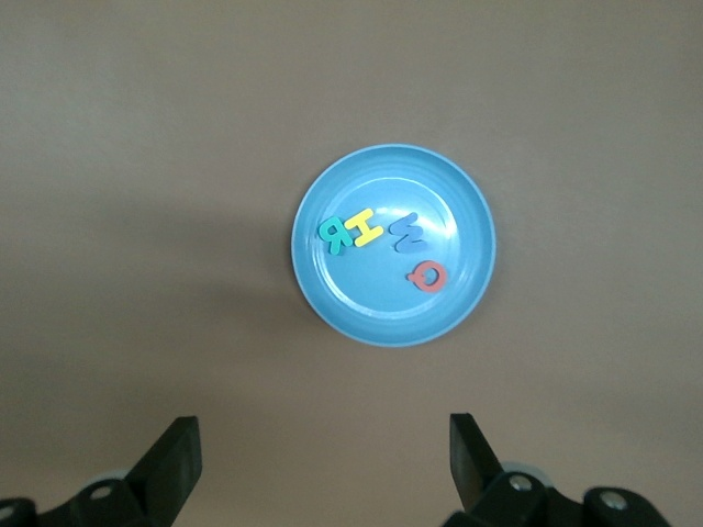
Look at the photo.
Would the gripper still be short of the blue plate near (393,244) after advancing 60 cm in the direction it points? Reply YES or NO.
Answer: NO
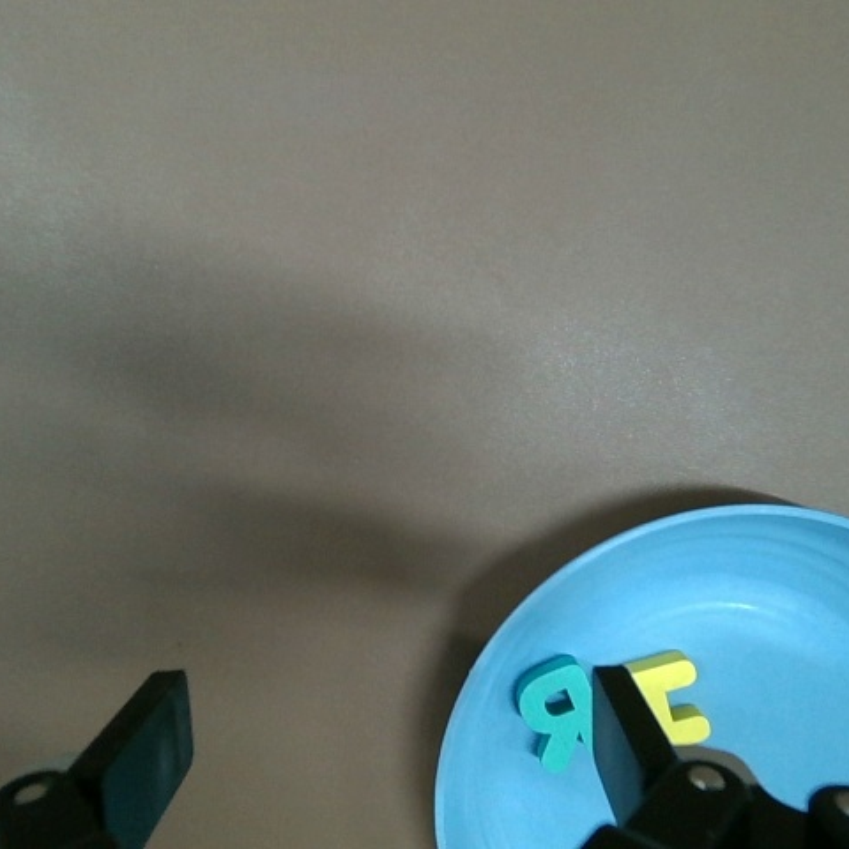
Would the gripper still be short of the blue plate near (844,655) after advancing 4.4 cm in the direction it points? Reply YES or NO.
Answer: YES
